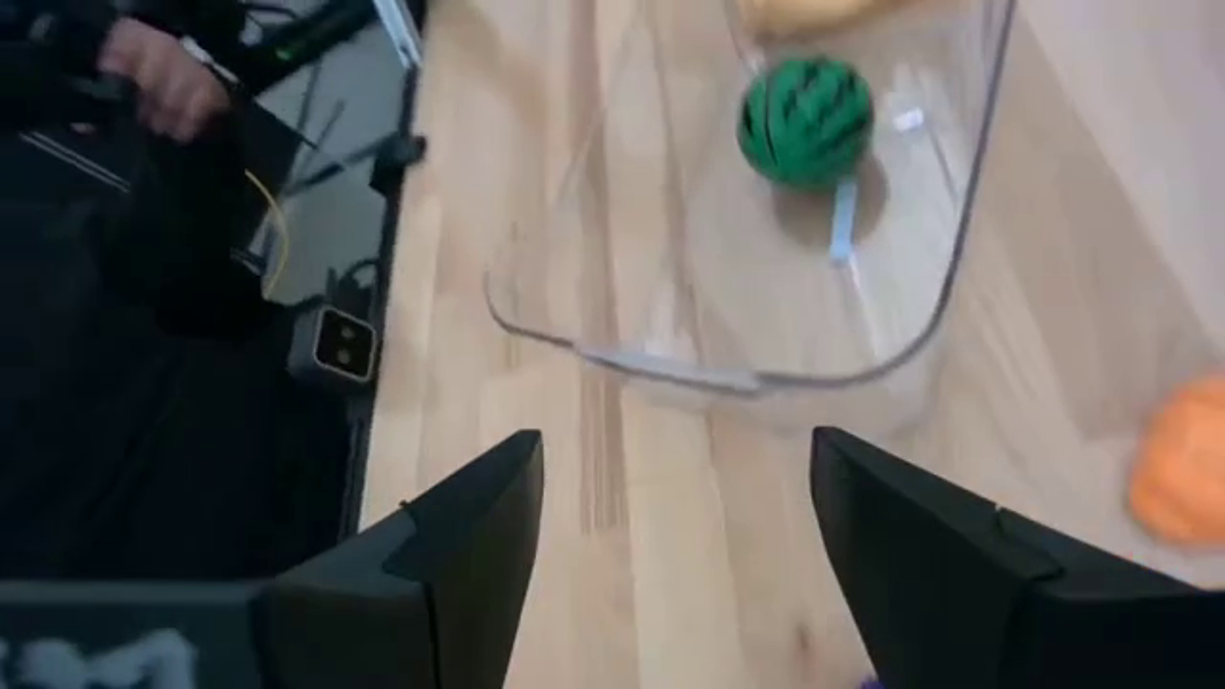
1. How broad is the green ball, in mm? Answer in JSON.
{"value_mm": 58}
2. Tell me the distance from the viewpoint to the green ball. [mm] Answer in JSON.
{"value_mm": 275}
